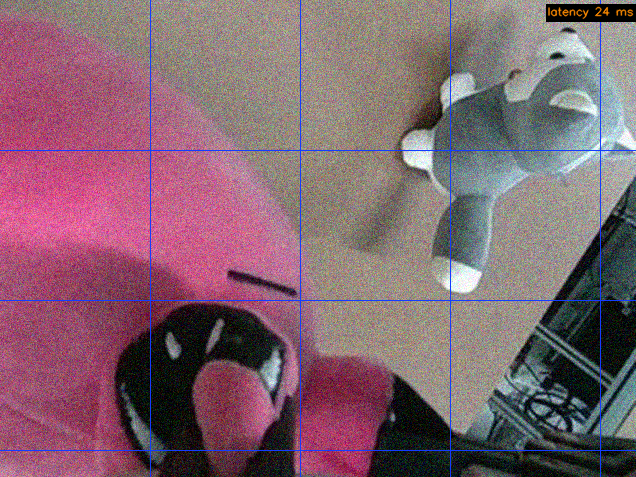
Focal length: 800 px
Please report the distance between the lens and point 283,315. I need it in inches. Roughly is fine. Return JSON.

{"estimate_in": 8}

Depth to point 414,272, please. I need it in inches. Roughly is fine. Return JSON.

{"estimate_in": 36}

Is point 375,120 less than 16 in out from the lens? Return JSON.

{"estimate": false}

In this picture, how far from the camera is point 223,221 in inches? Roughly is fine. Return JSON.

{"estimate_in": 7}

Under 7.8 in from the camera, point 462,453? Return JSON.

{"estimate": false}

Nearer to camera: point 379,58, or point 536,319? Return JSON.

{"estimate": "point 379,58"}

